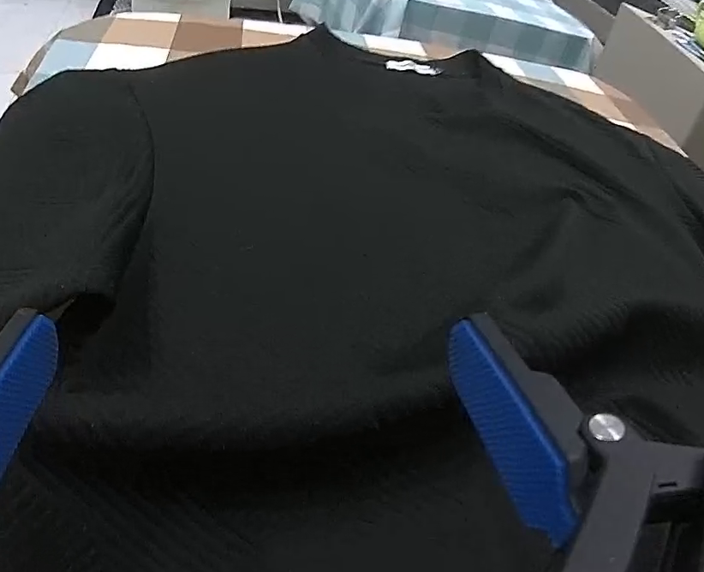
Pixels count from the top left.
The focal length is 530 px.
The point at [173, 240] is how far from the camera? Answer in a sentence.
Seen from the camera, the point at [173, 240] lies at a depth of 306 millimetres.
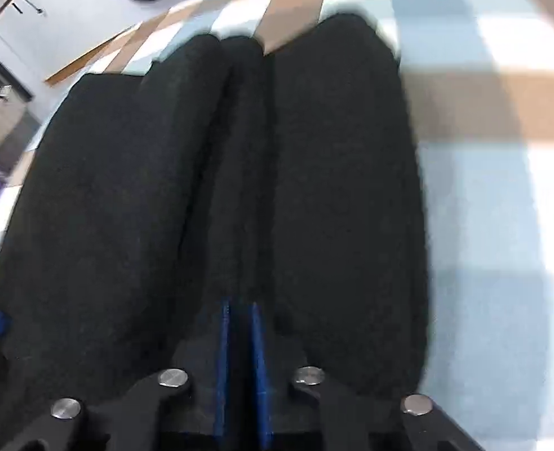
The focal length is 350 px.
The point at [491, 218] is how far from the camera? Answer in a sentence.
Seen from the camera, the point at [491, 218] lies at a depth of 120 millimetres.
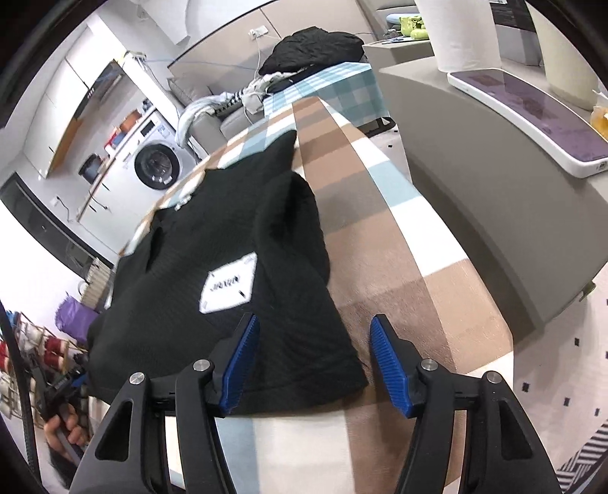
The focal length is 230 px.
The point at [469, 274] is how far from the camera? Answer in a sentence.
Seen from the camera, the point at [469, 274] lies at a depth of 109 millimetres.
